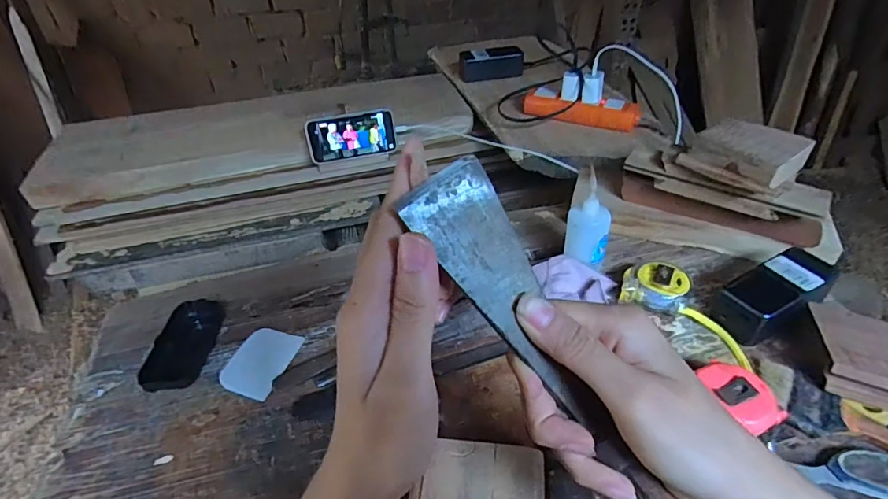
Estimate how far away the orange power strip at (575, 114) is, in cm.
83.7
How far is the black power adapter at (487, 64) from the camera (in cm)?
101.1
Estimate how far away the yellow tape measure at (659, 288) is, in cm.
54.0
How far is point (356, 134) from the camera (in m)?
0.838
